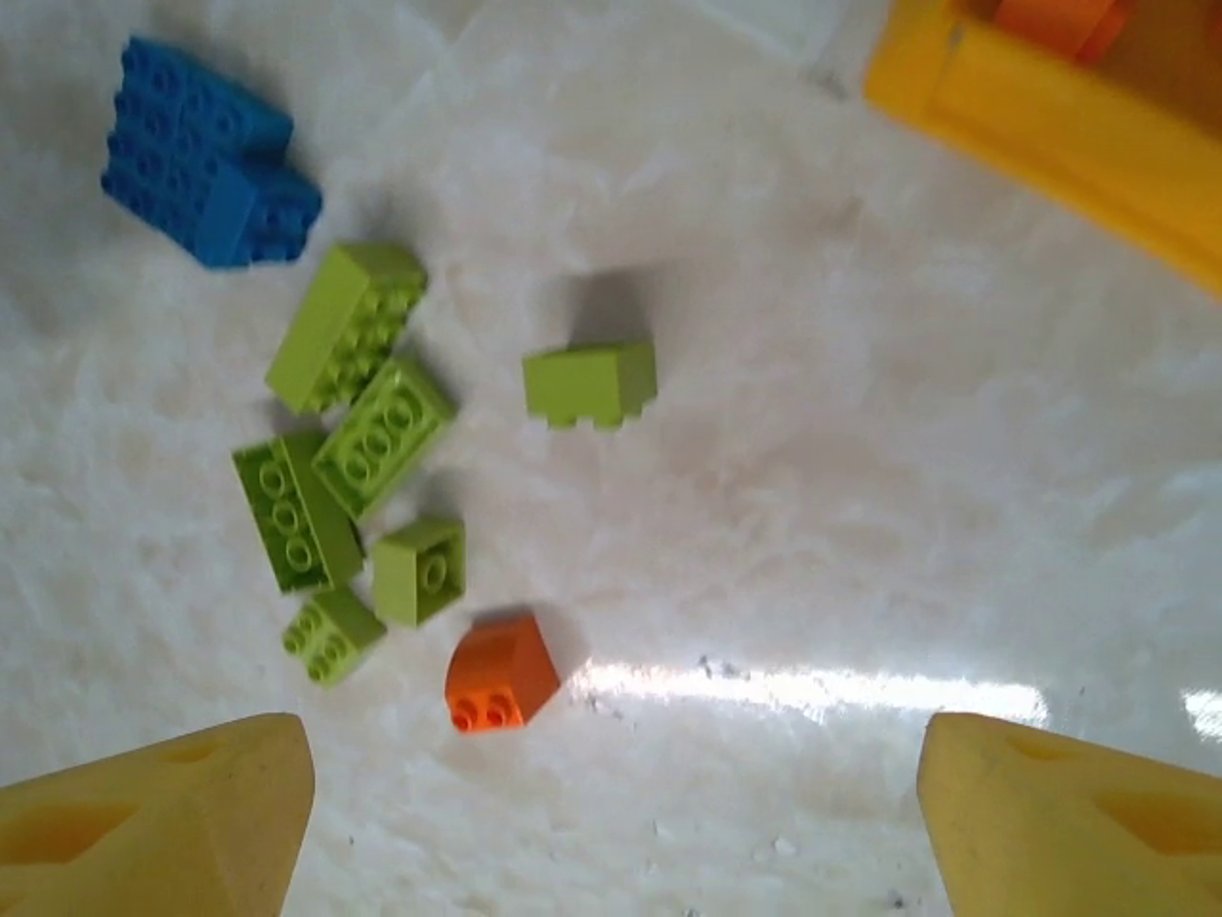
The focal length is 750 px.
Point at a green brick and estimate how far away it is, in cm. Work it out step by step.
Position in the image: (354, 440)
Opposite edges: (351, 410), (412, 463)
Apparent size = sqrt((412 - 351)^2 + (463 - 410)^2) = 81 px
Real size ≈ 3.2 cm
Distance = focal length * real size / apparent size = 750 * 3.2 / 81 = 29.6 cm
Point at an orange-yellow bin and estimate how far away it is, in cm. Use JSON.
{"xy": [1051, 115], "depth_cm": 15.4}
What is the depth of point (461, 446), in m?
0.287
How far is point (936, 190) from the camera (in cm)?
20.2
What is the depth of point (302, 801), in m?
0.092
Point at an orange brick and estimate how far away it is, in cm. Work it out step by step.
Position in the image: (501, 673)
Opposite edges: (446, 685), (551, 658)
Apparent size = sqrt((551 - 446)^2 + (685 - 658)^2) = 108 px
Real size ≈ 4.1 cm
Distance = focal length * real size / apparent size = 750 * 4.1 / 108 = 28.5 cm
